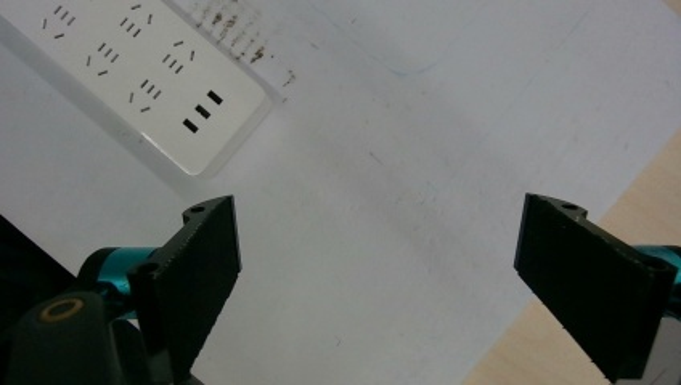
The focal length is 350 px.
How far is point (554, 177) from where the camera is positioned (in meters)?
0.293

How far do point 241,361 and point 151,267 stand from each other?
0.260 meters

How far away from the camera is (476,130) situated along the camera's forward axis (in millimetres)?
292

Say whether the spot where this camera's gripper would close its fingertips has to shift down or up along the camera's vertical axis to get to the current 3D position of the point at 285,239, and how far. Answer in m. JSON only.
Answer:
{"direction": "down", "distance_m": 0.033}

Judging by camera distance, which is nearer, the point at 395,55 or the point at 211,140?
the point at 211,140

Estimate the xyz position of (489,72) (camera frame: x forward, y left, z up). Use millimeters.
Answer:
(292, -125, 100)

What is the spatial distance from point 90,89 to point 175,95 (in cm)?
6.4

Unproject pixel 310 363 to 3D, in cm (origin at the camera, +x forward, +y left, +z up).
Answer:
(28.9, 2.4, -14.3)

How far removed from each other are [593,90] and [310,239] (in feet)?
0.886

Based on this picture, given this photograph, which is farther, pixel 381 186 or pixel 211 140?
pixel 381 186

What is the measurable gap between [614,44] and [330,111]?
0.248 meters

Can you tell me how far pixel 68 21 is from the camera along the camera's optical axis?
0.258 m

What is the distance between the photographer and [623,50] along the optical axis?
29.4 centimetres

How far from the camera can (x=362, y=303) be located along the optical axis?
0.290 metres

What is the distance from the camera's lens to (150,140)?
25.9 centimetres

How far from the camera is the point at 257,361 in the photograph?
0.947 feet

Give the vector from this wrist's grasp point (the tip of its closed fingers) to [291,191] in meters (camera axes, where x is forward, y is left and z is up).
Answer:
(0.177, 0.049, 0.007)

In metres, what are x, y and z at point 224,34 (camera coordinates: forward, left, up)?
(0.288, 0.096, 0.131)

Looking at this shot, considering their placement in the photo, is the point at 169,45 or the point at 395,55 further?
the point at 395,55

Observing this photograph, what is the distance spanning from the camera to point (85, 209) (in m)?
0.286

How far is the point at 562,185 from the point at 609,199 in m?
0.042

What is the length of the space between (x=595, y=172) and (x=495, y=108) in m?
0.101

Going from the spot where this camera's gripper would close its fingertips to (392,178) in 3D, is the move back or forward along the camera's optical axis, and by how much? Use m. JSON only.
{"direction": "forward", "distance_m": 0.178}

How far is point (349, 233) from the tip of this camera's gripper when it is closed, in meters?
0.180

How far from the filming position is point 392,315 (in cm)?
29.0
